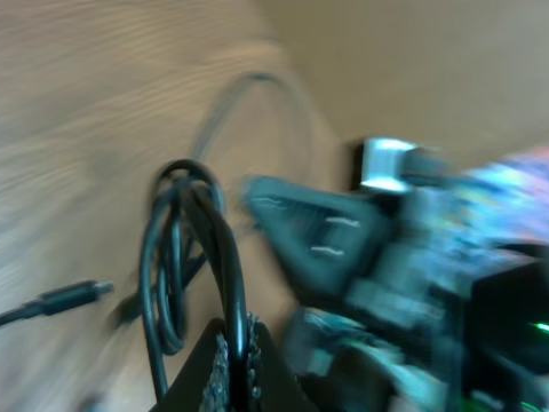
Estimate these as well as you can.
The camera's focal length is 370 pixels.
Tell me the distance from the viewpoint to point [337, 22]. 709 mm, roughly.
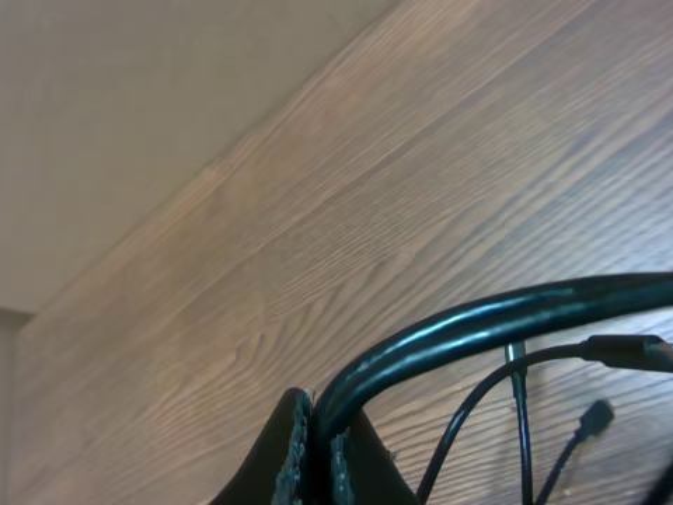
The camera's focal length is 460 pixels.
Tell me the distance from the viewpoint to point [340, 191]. 447 mm, roughly.
